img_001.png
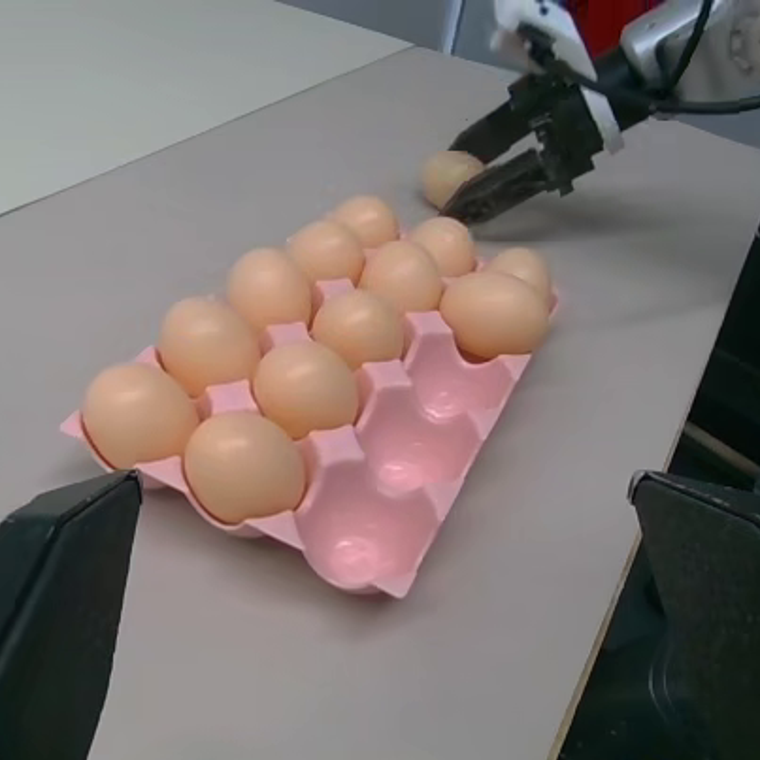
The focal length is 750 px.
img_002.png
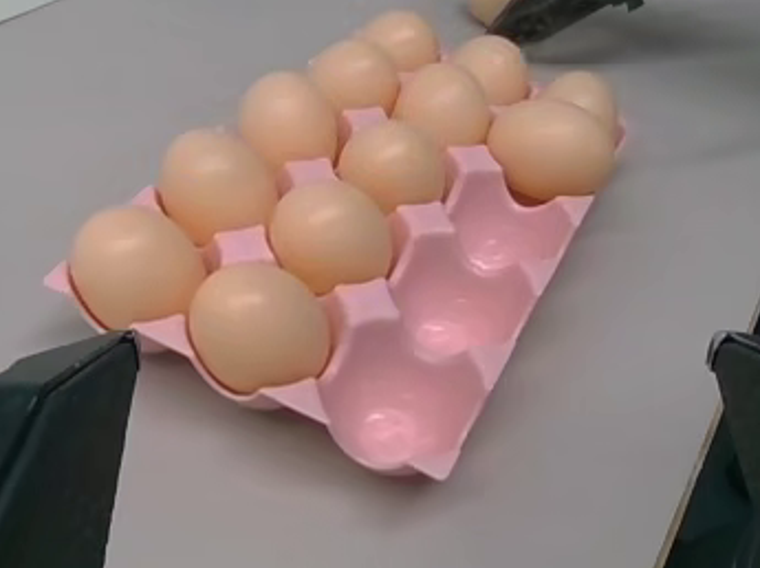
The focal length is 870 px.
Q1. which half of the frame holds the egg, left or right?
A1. left

